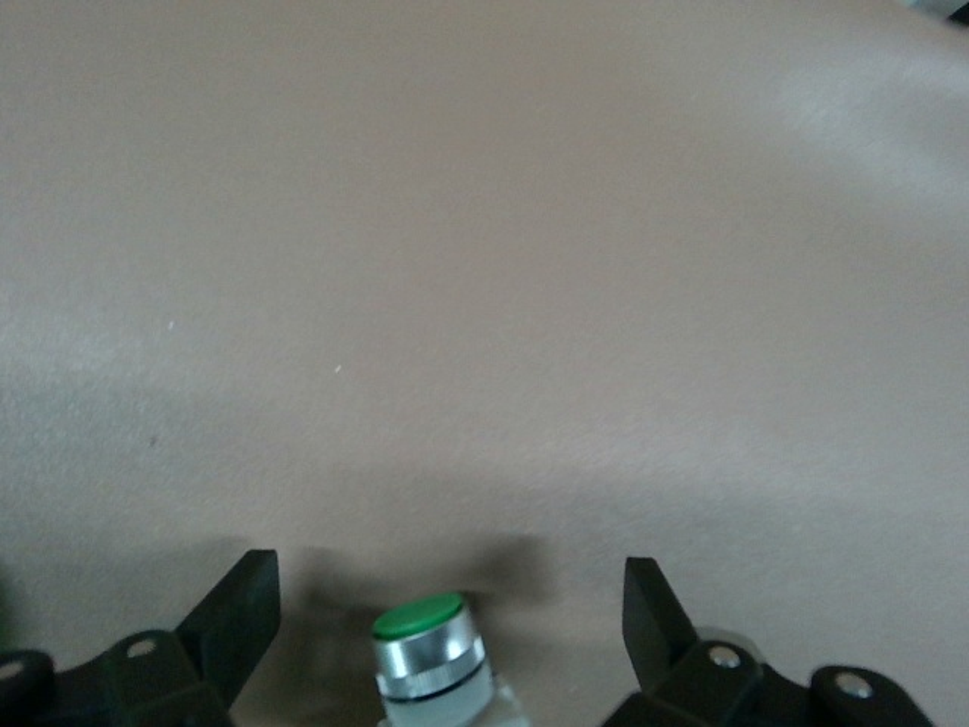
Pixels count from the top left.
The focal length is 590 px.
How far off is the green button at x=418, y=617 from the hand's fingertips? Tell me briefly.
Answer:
The distance separating the green button at x=418, y=617 from the fingertips is 1.9 centimeters.
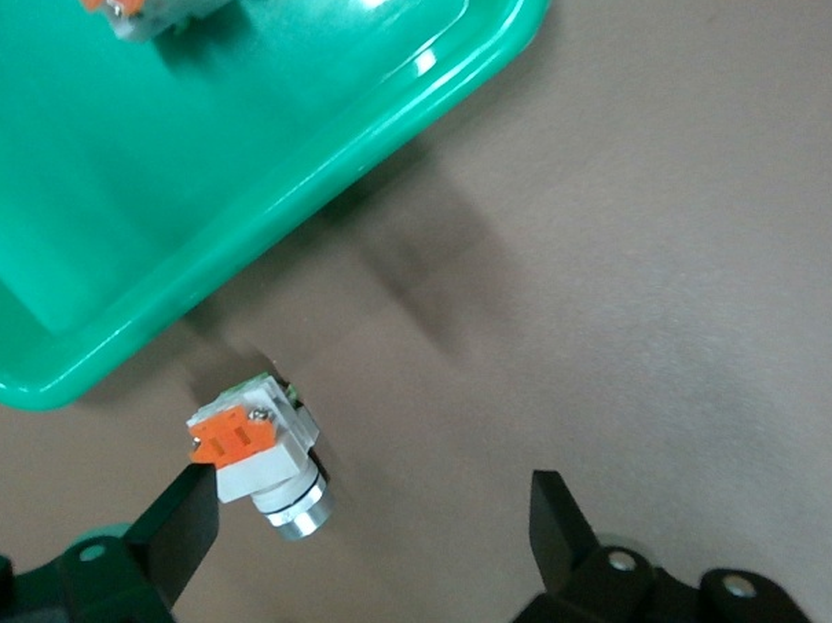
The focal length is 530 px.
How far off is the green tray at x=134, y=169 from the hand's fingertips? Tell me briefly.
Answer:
The distance separating the green tray at x=134, y=169 from the fingertips is 14.6 centimeters.
